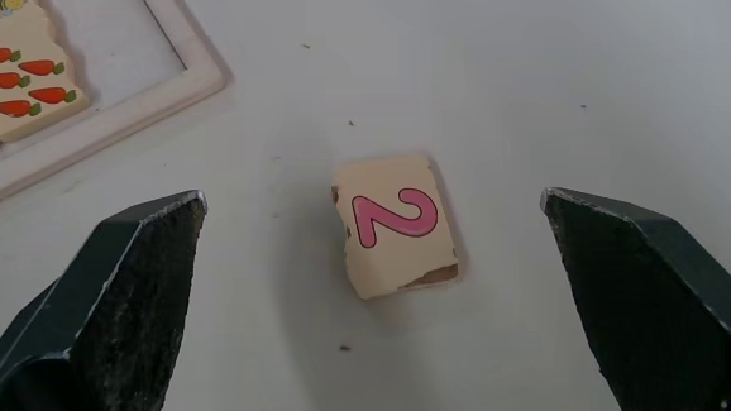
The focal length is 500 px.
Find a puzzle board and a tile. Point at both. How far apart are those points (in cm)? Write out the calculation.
Puzzle board: at (139, 75), depth ≈ 15.0 cm
Tile: at (400, 247), depth ≈ 12.3 cm
Difference in the image plane ≈ 8.9 cm
Depth difference = 15.0 − 12.3 = 2.7 cm
Straight-line distance = √(difference in the image plane² + depth difference²) = √(8.9² + 2.7²) = 9.3 cm
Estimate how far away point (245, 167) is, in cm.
13.7
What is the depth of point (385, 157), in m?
0.138
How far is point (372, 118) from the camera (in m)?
0.144
